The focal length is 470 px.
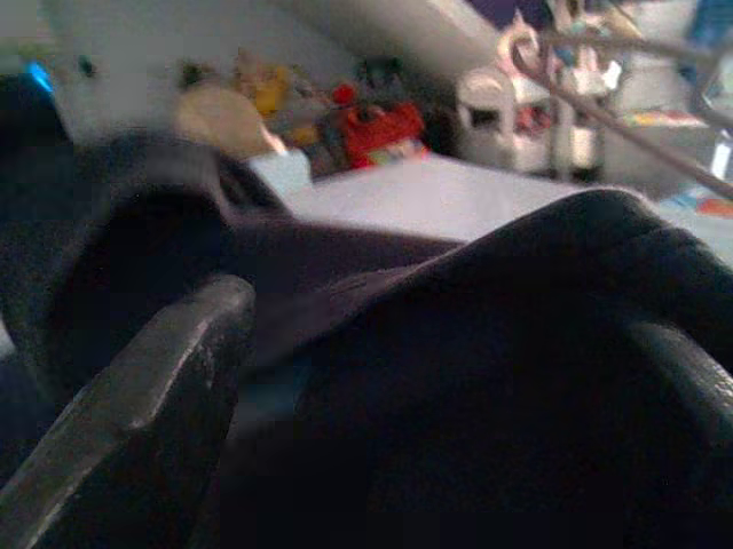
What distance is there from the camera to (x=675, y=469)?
0.063m

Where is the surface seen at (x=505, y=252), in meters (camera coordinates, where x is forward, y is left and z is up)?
(0.087, -0.025, 0.004)

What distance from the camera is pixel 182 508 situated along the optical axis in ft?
0.204

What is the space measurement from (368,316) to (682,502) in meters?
0.059

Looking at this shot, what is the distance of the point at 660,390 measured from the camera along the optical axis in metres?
0.067

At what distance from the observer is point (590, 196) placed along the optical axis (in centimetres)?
8.2

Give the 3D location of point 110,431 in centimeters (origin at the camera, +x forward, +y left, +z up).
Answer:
(5.5, 3.1, -1.9)

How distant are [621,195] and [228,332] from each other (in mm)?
73

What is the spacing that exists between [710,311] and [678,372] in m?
0.024

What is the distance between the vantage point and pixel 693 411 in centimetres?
6.2

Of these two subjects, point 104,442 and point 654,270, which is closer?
point 104,442

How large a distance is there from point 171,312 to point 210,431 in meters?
0.019

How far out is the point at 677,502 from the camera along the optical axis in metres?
0.063

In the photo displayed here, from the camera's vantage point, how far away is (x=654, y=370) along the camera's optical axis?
2.72 inches

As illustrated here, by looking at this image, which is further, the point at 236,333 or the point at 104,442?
the point at 236,333

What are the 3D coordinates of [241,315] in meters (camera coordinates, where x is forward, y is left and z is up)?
(0.084, 0.023, -0.008)

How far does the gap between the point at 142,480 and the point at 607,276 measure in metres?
0.079

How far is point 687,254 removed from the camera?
7.7 centimetres

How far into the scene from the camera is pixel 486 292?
91 mm

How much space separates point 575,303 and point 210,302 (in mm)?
63
